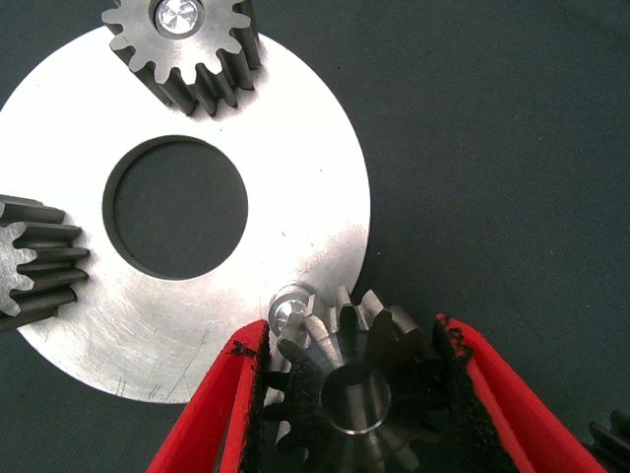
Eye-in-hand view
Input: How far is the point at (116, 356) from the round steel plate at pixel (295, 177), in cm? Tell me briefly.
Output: Somewhere around 8.9cm.
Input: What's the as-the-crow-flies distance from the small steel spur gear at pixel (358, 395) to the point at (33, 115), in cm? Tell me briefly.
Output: About 14.1cm apart.
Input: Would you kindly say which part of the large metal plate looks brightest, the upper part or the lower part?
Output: The upper part
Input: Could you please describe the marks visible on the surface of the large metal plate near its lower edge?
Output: Fine scratches
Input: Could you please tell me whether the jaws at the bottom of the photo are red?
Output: Yes, they're red and black
